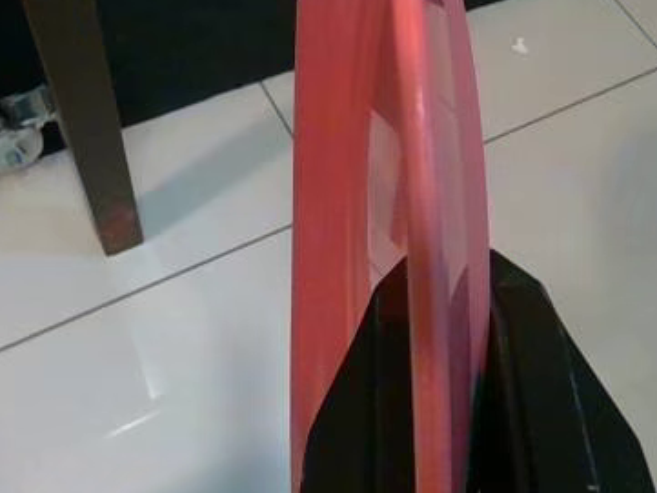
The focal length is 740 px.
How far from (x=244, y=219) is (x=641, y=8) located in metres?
0.668

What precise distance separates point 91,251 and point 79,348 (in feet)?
0.331

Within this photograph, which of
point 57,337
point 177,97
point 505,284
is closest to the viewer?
point 505,284

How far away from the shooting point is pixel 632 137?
918 mm

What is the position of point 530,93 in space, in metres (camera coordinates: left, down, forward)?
(-0.263, -0.199, 0.924)

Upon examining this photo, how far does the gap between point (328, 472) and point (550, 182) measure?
853mm

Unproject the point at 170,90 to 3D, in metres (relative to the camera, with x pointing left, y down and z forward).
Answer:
(0.184, -0.183, 0.847)

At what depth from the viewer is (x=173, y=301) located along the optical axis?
2.479ft

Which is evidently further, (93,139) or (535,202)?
(535,202)

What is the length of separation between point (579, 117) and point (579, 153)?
0.182ft

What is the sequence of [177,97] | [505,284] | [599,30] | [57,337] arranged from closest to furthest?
[505,284] → [57,337] → [177,97] → [599,30]

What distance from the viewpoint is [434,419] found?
2.61 inches

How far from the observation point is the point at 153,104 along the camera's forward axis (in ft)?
2.744

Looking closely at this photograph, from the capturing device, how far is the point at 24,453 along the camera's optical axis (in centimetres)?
68.5

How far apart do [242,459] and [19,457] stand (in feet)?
0.653

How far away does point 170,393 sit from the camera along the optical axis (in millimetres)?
721

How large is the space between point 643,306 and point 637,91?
1.016 ft

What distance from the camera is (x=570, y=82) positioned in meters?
0.940

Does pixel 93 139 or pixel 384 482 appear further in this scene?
pixel 93 139

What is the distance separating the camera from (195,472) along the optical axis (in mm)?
697

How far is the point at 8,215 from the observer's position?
2.523 feet

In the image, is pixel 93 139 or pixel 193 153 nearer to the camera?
pixel 93 139

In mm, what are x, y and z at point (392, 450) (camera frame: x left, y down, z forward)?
(-6, 19, 70)
